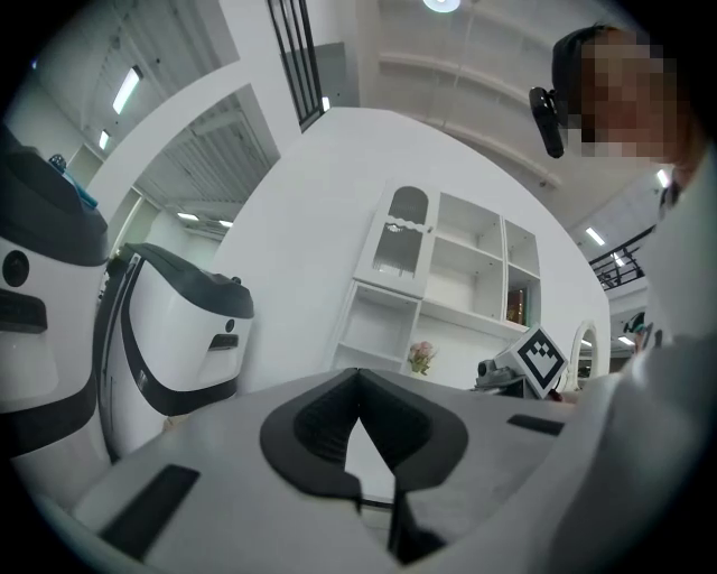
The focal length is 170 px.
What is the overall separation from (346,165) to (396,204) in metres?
0.833

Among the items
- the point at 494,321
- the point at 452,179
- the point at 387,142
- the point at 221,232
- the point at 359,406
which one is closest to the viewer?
the point at 359,406

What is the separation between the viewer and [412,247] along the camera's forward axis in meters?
0.730

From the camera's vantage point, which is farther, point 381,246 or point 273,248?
point 273,248

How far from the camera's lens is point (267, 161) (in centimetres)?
146.9

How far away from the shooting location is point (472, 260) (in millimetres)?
815

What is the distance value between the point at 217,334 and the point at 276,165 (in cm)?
163.8

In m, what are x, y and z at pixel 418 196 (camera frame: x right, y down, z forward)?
(0.318, -0.483, 0.814)

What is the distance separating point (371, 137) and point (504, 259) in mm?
1687

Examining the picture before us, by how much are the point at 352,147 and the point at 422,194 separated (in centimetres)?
108.1

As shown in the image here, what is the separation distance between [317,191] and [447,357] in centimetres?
142.8

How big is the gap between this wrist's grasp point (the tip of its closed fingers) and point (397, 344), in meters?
0.771

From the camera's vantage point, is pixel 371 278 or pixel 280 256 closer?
pixel 371 278

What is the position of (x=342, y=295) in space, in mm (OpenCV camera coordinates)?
(-92, 46, 943)

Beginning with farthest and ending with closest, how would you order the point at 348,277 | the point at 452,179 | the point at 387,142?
the point at 387,142 > the point at 452,179 > the point at 348,277

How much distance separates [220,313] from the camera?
1.637 feet

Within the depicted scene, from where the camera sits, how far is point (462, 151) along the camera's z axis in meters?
1.341

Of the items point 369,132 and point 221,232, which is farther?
point 221,232

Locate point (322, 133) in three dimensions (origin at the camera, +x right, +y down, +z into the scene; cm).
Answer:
(-40.7, -171.3, 149.0)

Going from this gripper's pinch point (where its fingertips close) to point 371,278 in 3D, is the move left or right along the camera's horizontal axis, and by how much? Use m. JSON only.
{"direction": "right", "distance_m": 0.044}

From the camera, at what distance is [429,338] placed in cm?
86.5

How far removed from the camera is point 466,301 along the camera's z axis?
0.908m

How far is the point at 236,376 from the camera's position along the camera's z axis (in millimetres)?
650

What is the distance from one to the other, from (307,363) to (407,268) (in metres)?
0.701

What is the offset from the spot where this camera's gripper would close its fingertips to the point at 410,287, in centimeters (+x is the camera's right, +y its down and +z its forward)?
(20.3, -5.2, 56.2)

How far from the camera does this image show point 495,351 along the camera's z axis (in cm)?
81.5

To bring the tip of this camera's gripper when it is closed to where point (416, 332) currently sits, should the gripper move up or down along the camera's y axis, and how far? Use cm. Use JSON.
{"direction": "down", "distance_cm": 19.3}
